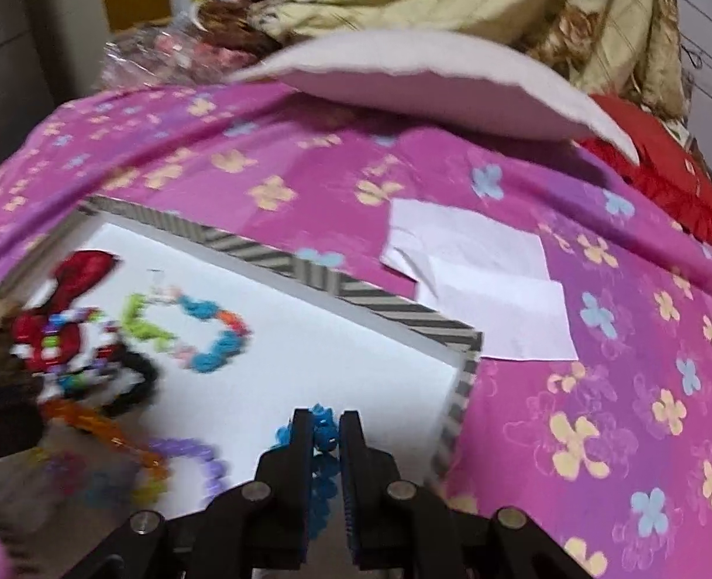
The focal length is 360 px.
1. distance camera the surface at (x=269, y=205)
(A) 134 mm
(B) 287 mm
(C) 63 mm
B
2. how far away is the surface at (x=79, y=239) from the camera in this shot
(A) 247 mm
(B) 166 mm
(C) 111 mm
A
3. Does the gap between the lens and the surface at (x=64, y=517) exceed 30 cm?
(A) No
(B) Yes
A
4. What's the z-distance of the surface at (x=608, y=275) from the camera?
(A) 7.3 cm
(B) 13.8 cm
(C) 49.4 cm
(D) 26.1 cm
D
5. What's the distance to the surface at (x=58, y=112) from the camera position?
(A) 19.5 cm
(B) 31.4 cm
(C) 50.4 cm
C
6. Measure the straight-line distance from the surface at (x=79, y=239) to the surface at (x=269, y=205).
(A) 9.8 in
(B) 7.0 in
B
